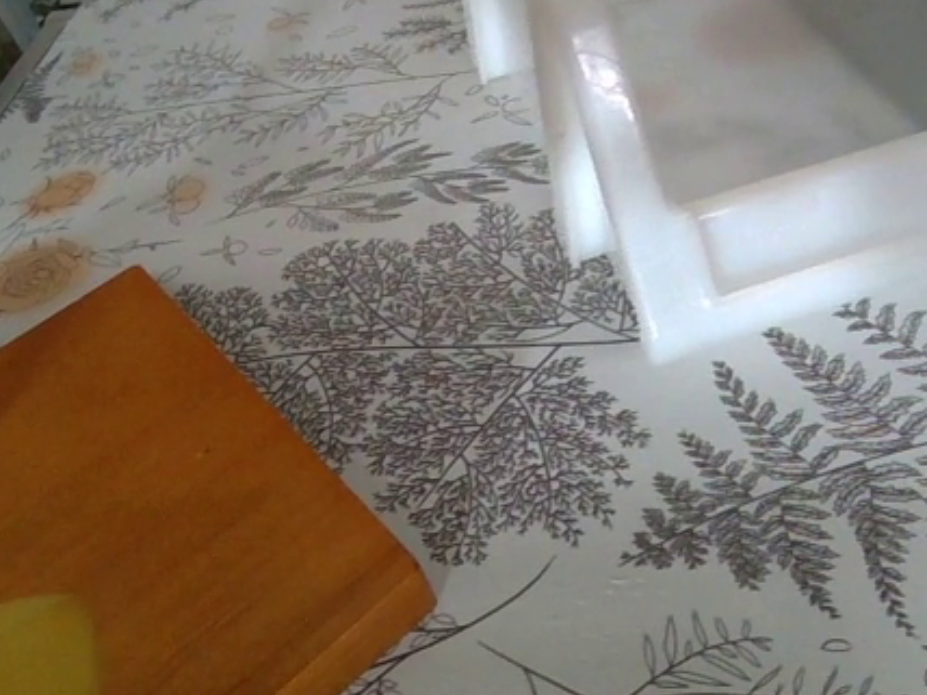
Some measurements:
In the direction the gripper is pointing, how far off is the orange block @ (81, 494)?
Close to 7.1 centimeters.
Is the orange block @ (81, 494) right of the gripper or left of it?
The answer is left.
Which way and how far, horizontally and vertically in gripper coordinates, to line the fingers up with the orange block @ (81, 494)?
Move the gripper 8.8 centimeters to the left and 3.6 centimeters down.
